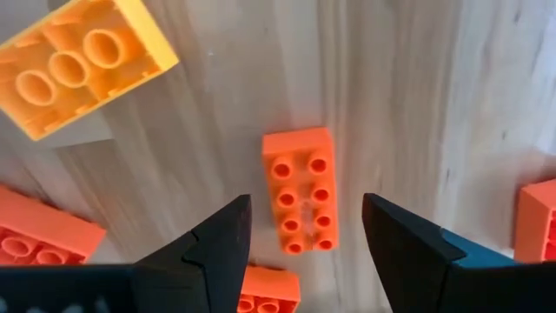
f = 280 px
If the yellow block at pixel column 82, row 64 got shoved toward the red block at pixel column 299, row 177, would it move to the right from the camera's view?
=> yes
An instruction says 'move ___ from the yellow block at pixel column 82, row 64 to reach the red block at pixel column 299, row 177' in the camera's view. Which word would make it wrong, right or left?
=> left
